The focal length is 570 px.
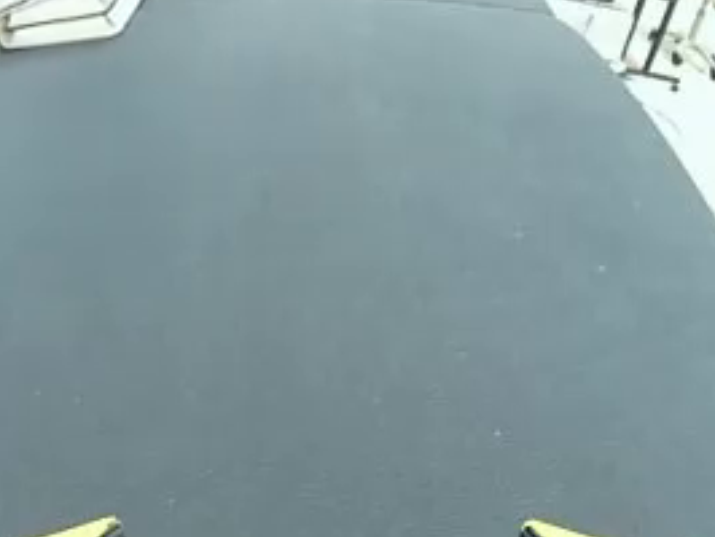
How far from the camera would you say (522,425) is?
259mm

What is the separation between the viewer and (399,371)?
0.273 metres

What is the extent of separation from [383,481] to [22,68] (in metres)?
0.493

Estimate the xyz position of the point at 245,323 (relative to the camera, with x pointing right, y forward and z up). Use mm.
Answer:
(-56, 284, -28)

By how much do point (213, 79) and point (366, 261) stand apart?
0.747ft

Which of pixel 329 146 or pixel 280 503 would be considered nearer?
pixel 280 503

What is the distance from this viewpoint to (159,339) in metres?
0.273

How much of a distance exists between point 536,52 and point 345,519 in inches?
18.70

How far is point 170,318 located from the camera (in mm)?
282

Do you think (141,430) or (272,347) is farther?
(272,347)

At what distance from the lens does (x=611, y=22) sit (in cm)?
191.2

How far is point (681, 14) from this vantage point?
96.79 inches

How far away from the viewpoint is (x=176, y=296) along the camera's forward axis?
0.956ft

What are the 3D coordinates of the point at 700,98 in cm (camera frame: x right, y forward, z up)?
(152.9, 213.8, 80.2)

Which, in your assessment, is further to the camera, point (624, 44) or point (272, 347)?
point (624, 44)

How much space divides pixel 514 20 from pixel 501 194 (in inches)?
12.46

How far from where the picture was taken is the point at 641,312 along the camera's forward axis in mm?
311

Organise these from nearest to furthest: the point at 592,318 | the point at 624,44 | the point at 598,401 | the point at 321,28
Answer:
1. the point at 598,401
2. the point at 592,318
3. the point at 321,28
4. the point at 624,44

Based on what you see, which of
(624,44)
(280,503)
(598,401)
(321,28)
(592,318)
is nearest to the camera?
(280,503)

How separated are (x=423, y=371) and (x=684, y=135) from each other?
2.112 m

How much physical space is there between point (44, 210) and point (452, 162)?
274 millimetres

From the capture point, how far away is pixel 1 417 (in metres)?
0.235

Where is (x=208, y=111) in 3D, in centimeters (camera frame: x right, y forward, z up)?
(-10.9, 40.6, 12.0)
